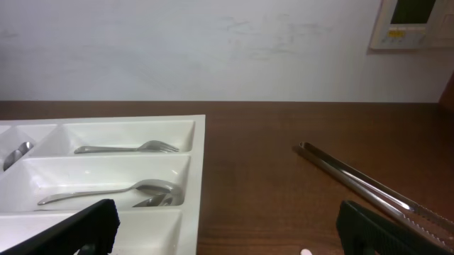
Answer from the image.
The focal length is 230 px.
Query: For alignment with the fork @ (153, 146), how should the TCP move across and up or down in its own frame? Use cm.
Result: Aligning the claw with the fork @ (153, 146) in the gripper's frame takes 13.4 cm to the left and 13.8 cm down.
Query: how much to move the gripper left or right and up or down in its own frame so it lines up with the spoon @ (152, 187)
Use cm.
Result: You'd move 10.6 cm to the left and 14.5 cm down.
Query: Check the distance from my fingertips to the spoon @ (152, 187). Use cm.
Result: Looks like 26.2 cm.
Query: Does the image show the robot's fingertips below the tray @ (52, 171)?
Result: Yes.
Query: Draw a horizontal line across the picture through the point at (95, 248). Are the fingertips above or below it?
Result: The fingertips appear above the point at (95, 248) in the picture.
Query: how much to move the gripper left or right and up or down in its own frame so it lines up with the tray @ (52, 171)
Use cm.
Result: In the tool frame, pointing the fingers straight at the tray @ (52, 171) calls for a shift of 25.4 cm to the left and 12.7 cm down.
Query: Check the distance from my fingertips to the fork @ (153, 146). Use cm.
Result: Looks like 35.4 cm.
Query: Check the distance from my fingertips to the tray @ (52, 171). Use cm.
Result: Looks like 34.9 cm.
